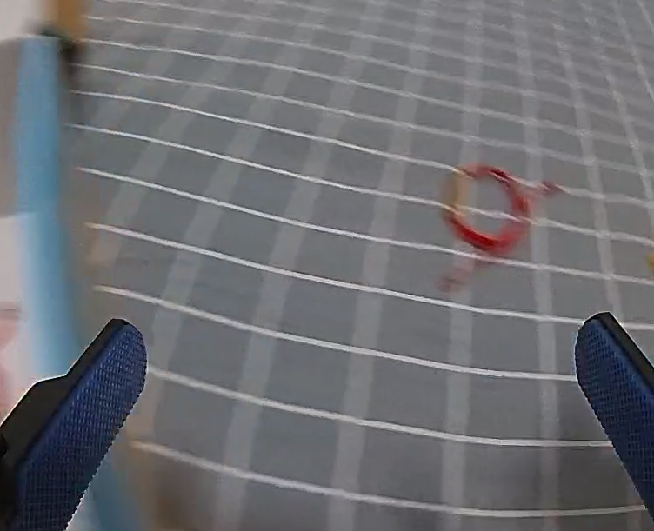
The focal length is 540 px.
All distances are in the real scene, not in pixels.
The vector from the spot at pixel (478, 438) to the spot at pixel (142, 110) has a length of 303 mm.
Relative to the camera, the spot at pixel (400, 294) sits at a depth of 292 mm.
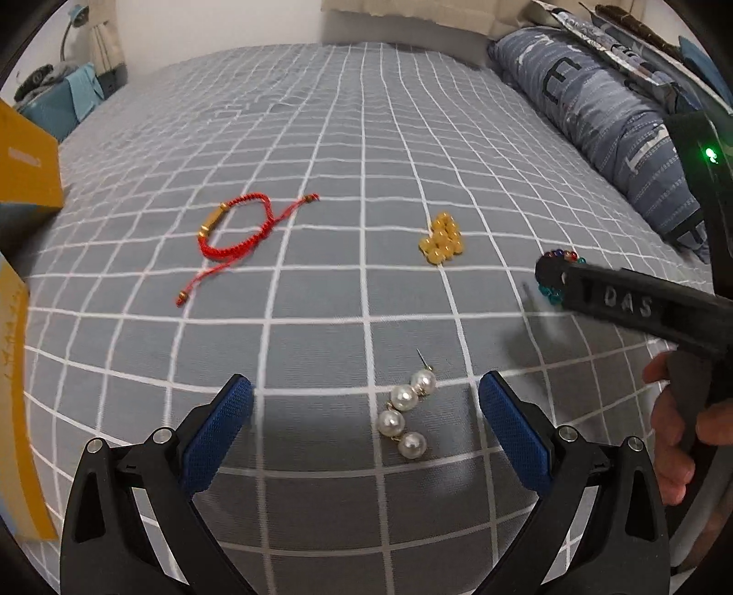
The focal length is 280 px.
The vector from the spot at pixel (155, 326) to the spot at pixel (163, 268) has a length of 46 mm.
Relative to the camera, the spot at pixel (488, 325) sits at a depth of 150 mm.
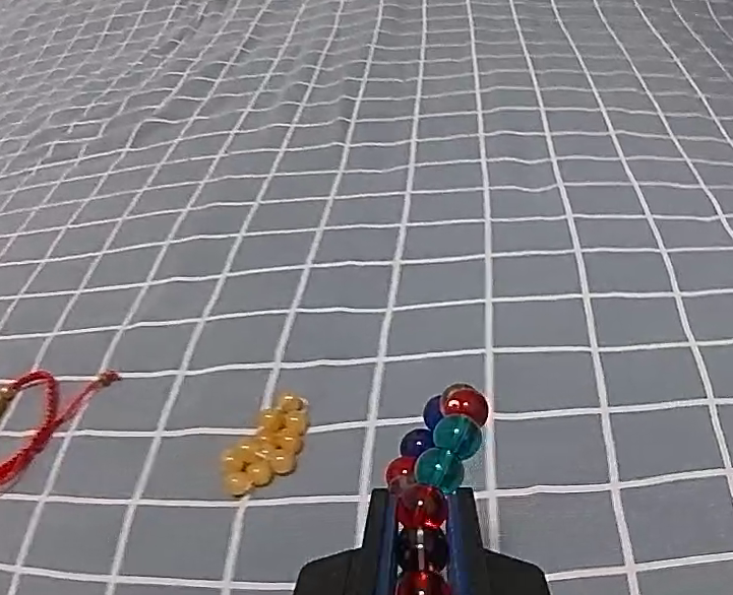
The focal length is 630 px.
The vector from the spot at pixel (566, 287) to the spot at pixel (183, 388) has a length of 200 mm.
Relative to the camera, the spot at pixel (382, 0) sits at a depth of 685 mm.
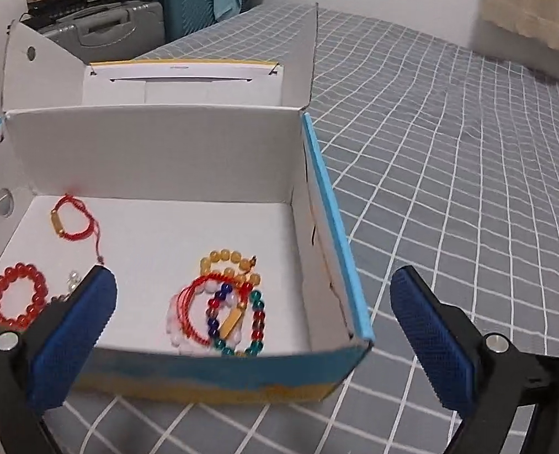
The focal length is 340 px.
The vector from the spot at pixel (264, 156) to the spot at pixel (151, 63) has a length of 313 mm.
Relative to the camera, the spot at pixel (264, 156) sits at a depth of 342 mm.
